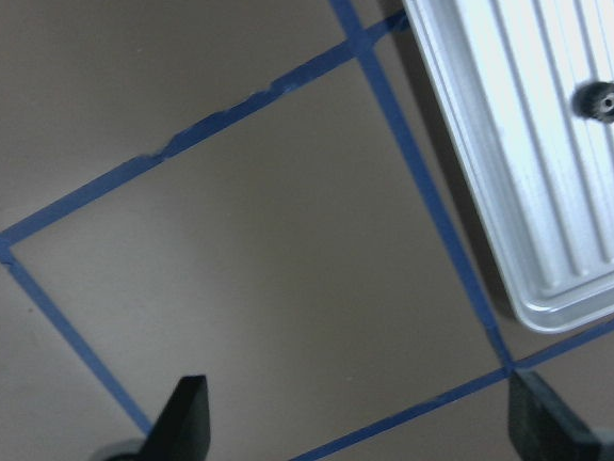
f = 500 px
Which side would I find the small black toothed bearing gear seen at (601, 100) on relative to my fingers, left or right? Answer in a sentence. Compared with the jaws, the small black toothed bearing gear seen at (601, 100) is off to the right.
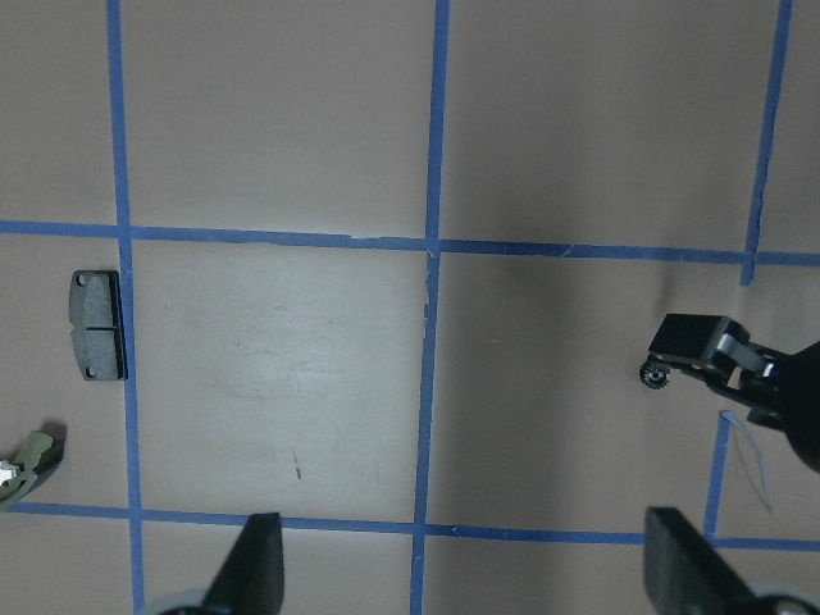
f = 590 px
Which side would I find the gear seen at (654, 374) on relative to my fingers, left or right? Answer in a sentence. Compared with the jaws, the gear seen at (654, 374) is off to the right.
